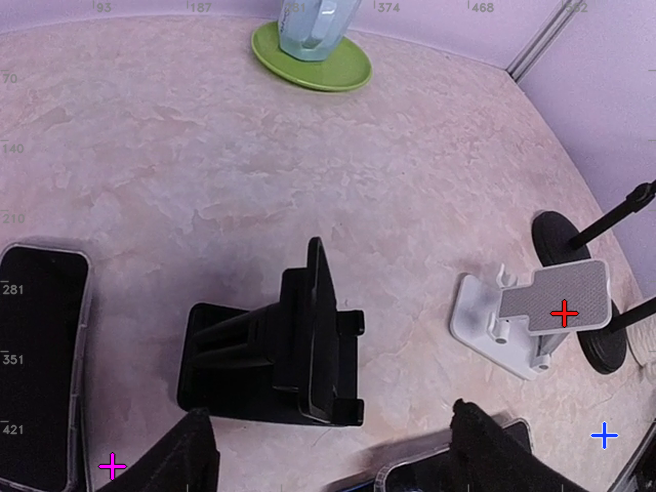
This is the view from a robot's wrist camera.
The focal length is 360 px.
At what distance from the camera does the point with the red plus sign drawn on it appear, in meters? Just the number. 0.224
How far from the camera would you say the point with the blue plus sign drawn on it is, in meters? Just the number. 0.288
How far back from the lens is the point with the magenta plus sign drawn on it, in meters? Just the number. 0.158
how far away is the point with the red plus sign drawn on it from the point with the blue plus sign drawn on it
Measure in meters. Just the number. 0.228
